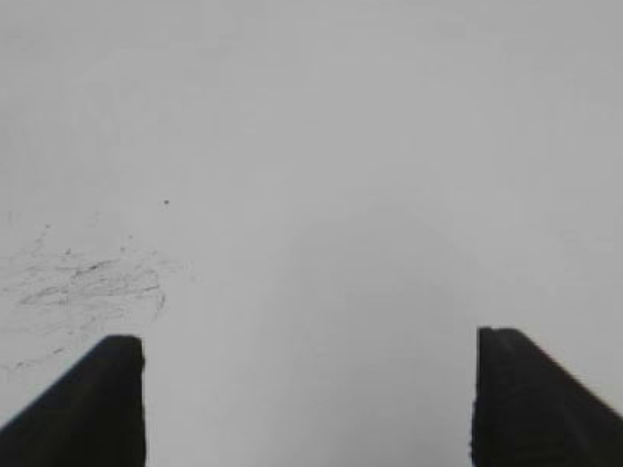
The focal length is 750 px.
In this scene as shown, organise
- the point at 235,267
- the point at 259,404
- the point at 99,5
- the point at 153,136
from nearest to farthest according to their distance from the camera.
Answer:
the point at 259,404 < the point at 235,267 < the point at 153,136 < the point at 99,5

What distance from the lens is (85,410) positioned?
0.093m

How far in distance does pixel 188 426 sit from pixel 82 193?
15.8 cm

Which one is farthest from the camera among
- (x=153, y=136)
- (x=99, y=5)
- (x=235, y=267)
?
(x=99, y=5)

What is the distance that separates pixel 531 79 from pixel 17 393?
1.217 ft

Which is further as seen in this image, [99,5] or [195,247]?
[99,5]

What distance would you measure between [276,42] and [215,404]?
10.54 inches

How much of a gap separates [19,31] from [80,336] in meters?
0.247

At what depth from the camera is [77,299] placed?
39.8 centimetres

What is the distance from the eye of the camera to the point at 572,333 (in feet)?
1.304

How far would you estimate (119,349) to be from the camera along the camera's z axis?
4.32 inches

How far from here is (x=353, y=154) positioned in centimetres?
46.6

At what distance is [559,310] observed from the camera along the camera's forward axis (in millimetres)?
405

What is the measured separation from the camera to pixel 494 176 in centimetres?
46.0

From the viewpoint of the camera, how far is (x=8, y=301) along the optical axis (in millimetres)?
396

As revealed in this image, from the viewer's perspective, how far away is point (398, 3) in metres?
0.555

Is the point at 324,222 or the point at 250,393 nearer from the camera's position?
the point at 250,393

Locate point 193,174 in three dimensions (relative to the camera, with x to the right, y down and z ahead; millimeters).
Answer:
(-70, -35, 451)

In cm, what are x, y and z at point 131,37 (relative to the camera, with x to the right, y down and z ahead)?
(-12.3, -13.4, 52.2)

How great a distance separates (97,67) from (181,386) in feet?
0.785

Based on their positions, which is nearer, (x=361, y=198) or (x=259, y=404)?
(x=259, y=404)

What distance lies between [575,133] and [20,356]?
35.3 centimetres

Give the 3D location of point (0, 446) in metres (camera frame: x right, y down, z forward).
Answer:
(-0.034, 0.024, 0.085)
